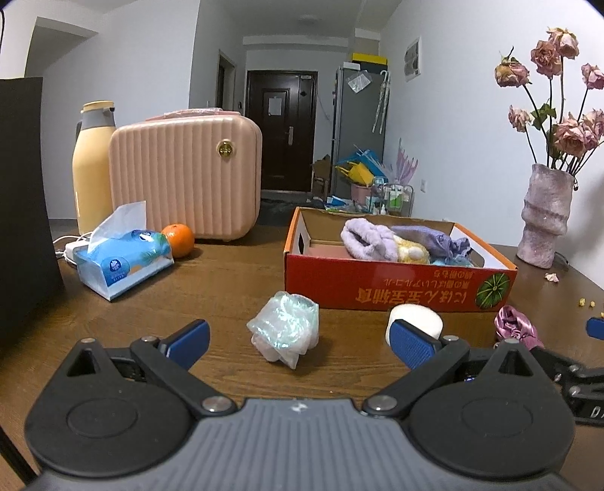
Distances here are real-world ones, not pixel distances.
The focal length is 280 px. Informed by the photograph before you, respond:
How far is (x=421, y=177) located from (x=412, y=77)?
92.3cm

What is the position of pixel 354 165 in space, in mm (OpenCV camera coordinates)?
(530, -856, 2681)

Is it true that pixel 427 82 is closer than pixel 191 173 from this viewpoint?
No

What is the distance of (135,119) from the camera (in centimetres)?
232.1

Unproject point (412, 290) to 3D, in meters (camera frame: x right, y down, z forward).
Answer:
(0.138, 0.047, 0.331)

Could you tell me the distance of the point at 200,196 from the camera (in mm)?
485

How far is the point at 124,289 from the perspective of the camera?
0.34 meters

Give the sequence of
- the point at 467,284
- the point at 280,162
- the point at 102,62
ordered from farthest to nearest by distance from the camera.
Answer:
the point at 280,162, the point at 102,62, the point at 467,284

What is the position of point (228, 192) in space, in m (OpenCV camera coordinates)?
(-0.127, -0.107, 0.482)

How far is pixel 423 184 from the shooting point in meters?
1.82

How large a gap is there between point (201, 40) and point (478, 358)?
3.26m

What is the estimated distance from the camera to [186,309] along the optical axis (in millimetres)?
326

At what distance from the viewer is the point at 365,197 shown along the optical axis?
8.399ft

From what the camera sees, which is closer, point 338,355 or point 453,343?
point 453,343

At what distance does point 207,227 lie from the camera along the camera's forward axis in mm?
508

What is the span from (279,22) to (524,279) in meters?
4.33

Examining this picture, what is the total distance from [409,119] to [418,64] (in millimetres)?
503

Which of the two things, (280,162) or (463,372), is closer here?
(463,372)

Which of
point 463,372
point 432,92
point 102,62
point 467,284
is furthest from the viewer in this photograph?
point 102,62

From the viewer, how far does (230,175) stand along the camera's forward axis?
47.1cm

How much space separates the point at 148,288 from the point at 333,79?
480.9 centimetres

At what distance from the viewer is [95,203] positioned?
50.1 cm

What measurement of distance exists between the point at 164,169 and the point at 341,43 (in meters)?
4.56
